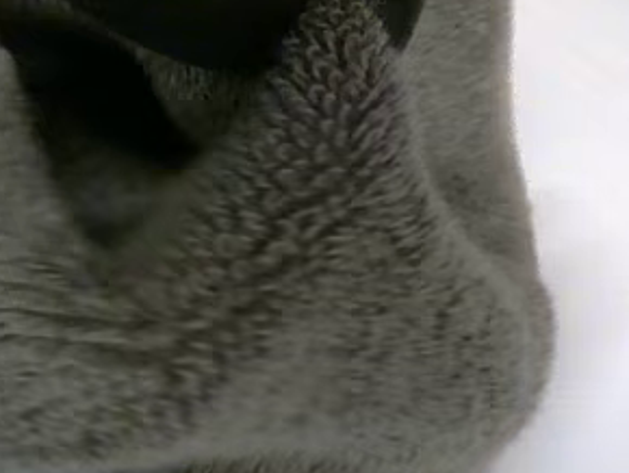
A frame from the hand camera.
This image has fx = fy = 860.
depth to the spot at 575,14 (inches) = 20
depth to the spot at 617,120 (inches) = 18
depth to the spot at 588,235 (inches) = 16
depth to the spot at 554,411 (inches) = 14
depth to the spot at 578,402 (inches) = 14
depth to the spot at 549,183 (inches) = 16
